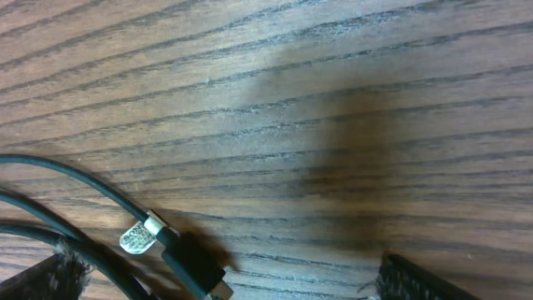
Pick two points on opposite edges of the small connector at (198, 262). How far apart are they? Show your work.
Actual size ≈ 1.2 cm
Edges: (180, 277), (208, 254)
Apparent size = √((208 − 180)² + (277 − 254)²) = 36 px
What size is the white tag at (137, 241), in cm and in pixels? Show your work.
Actual size ≈ 1.0 cm
Edges: (128, 231), (145, 250)
Apparent size = √((145 − 128)² + (250 − 231)²) = 25 px
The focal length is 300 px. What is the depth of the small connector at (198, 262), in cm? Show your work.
Distance from the camera = focal length × actual size ÷ apparent size = 300 × 1.2 ÷ 36 = 10.0 cm
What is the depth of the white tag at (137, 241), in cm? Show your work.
Distance from the camera = focal length × actual size ÷ apparent size = 300 × 1.0 ÷ 25 = 12.0 cm
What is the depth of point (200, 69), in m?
0.099
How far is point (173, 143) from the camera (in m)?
0.107
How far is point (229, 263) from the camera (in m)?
0.111
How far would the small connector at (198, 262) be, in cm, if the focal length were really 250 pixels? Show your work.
Distance from the camera = focal length × actual size ÷ apparent size = 250 × 1.2 ÷ 36 = 8.3 cm
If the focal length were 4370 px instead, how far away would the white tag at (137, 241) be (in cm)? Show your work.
Distance from the camera = focal length × actual size ÷ apparent size = 4370 × 1.0 ÷ 25 = 174.8 cm
